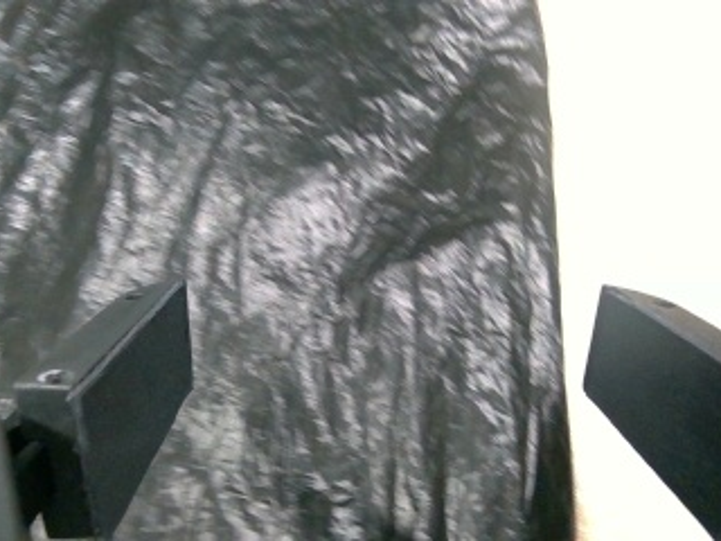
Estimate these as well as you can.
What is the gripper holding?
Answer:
The gripper doesn't appear to be holding anything; its jaws are open.
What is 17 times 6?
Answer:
17 times 6 is 102.
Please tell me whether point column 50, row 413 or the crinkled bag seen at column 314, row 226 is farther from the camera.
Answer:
the crinkled bag seen at column 314, row 226
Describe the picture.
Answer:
A close-up view between two dark gripper jaws shows a shiny, wrinkled black sheet or bag lying on a white surface.
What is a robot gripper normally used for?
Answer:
Grasping and moving objects
